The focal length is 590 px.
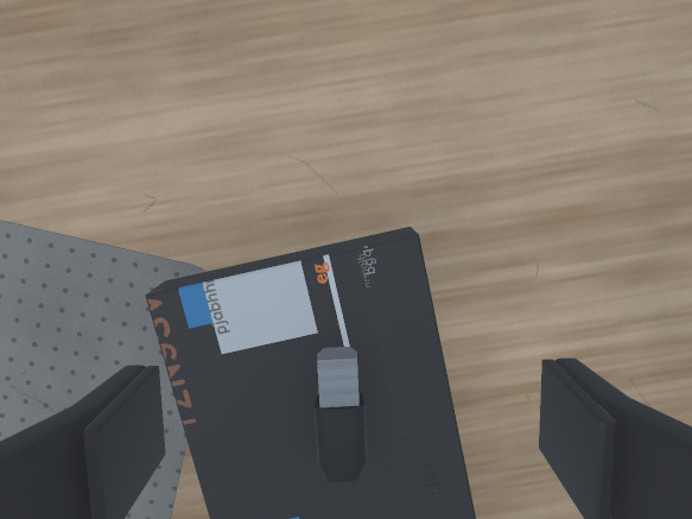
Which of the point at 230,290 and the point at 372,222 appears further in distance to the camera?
the point at 372,222

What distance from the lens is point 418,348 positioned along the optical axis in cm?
20.8

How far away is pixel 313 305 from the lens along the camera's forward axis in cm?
20.5

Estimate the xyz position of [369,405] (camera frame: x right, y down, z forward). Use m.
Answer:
(0.009, 0.053, 0.212)

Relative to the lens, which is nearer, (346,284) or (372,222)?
(346,284)

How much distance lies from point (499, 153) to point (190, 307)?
5.02 inches

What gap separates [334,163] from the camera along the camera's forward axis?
0.22 metres

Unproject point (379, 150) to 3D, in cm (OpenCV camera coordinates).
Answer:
(1.3, -4.1, 22.3)

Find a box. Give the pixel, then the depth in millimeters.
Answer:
[270,391], 210 millimeters

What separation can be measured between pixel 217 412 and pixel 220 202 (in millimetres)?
78

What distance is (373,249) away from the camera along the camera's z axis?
7.95 inches

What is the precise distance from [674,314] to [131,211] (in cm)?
21.9

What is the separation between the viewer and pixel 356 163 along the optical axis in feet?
0.73

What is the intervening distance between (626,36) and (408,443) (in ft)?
0.56

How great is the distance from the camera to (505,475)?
0.808 ft

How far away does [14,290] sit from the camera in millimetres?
228

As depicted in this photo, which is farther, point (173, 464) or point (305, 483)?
point (173, 464)

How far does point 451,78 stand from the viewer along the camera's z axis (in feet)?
0.72
